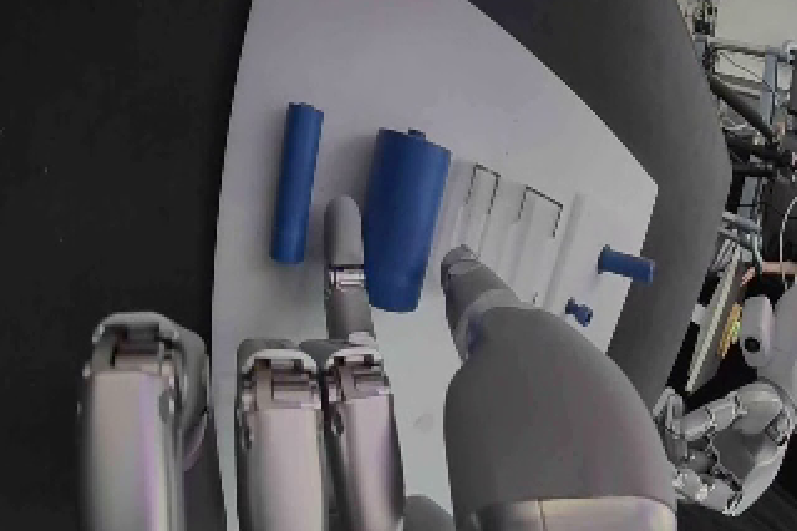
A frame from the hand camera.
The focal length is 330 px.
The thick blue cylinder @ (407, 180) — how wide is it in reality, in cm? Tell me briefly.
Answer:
The width across the thick blue cylinder @ (407, 180) works out to 2.9 centimeters.
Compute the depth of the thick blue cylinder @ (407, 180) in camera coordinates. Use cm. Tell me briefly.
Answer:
In this image, the depth of the thick blue cylinder @ (407, 180) is roughly 12.6 centimeters.
